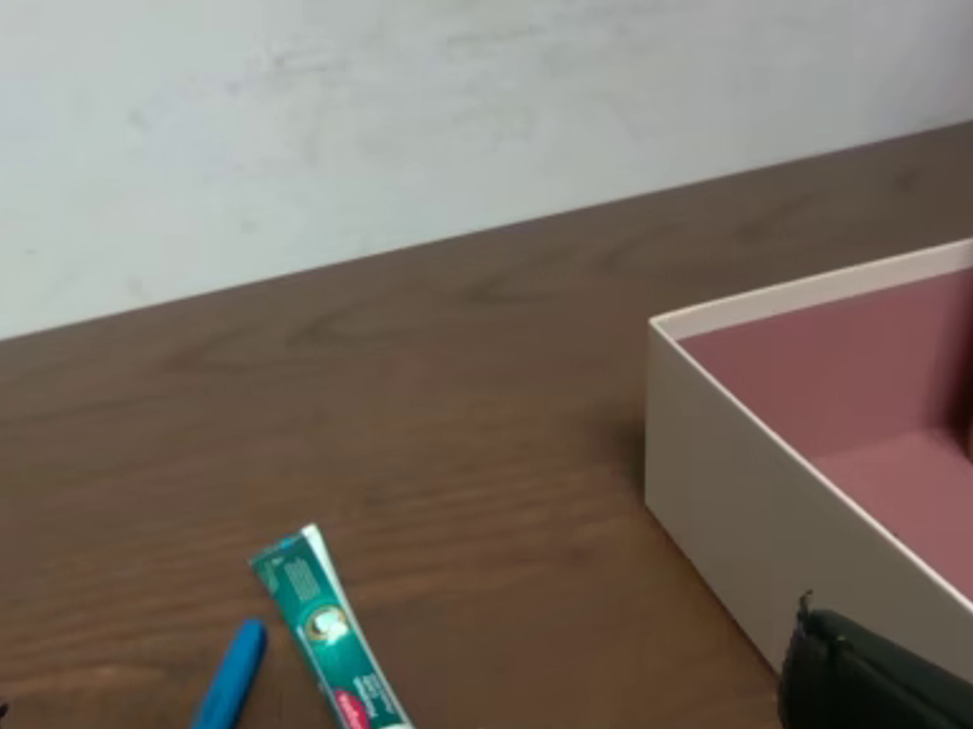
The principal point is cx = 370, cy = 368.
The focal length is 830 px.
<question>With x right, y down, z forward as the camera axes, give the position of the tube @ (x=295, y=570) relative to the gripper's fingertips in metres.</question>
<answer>(-0.030, 0.048, 0.237)</answer>
